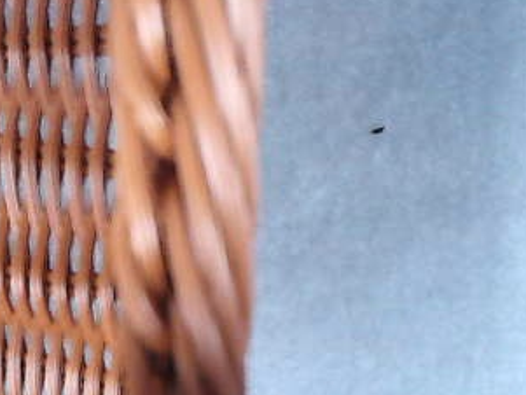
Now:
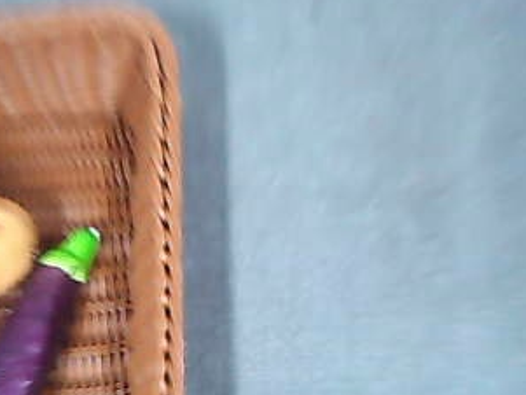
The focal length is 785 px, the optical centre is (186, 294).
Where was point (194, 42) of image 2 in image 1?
out of view
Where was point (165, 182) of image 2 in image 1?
out of view
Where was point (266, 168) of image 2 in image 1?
out of view
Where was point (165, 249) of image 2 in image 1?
out of view
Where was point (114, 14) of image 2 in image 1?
out of view
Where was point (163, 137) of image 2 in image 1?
out of view
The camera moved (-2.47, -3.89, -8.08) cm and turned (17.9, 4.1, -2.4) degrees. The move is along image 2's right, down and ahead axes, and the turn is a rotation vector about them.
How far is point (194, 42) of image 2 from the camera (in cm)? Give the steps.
Match in image 1: out of view, so can't triangulate
Depth ≈ 45.6 cm
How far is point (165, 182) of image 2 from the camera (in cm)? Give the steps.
Match in image 1: out of view, so can't triangulate
Depth ≈ 37.6 cm
